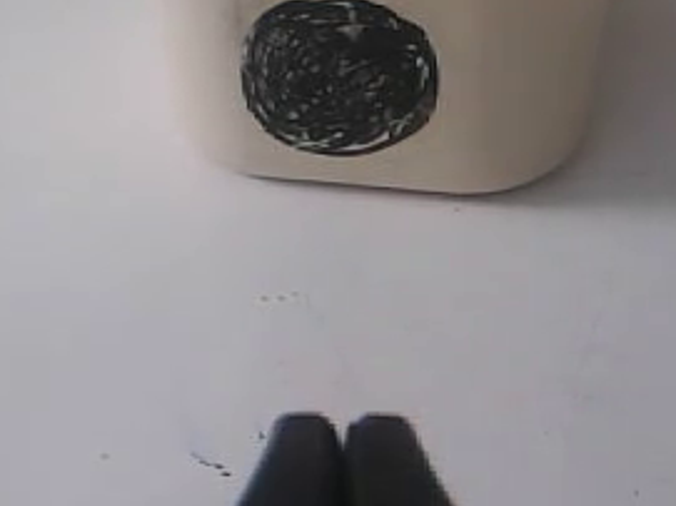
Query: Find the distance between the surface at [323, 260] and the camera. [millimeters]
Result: 413 millimeters
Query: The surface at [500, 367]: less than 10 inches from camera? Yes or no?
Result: No
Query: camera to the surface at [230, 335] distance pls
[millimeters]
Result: 383 millimeters
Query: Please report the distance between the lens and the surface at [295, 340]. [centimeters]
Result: 38.2 centimeters
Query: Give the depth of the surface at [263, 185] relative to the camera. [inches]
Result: 17.6 inches
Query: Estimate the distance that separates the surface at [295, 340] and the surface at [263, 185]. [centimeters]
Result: 8.5 centimeters
